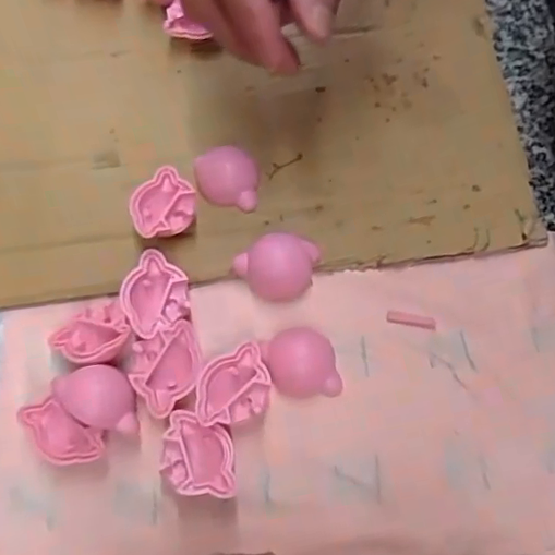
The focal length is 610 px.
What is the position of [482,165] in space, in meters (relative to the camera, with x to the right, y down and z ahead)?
(0.098, -0.054, 0.293)

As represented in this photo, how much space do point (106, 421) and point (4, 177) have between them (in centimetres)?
13.3

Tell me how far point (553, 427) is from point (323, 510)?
98 mm

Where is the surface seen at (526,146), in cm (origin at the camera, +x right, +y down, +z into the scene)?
(12.2, -6.4, 30.0)

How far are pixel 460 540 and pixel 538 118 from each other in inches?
8.07

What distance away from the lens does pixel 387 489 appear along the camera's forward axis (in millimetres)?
241

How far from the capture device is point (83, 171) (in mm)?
292

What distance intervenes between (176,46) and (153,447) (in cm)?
20.1

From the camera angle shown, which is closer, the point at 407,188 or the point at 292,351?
the point at 292,351

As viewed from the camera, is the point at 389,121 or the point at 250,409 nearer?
the point at 250,409

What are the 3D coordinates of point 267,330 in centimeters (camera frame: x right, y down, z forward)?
(-0.4, 2.3, 26.8)

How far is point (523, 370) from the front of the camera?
0.254 metres

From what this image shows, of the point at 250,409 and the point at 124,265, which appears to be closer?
the point at 250,409

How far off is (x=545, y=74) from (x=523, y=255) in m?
0.109

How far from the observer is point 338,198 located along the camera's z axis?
285 millimetres

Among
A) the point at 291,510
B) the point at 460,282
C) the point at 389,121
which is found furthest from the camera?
the point at 389,121

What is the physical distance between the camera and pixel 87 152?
297 mm

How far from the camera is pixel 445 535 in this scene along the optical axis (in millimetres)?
233

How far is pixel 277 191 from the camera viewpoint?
285 mm

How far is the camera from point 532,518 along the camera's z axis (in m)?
0.235

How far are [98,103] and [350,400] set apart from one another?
192 millimetres

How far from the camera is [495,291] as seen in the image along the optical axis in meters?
0.269

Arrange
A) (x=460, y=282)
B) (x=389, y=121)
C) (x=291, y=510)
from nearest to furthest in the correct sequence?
1. (x=291, y=510)
2. (x=460, y=282)
3. (x=389, y=121)
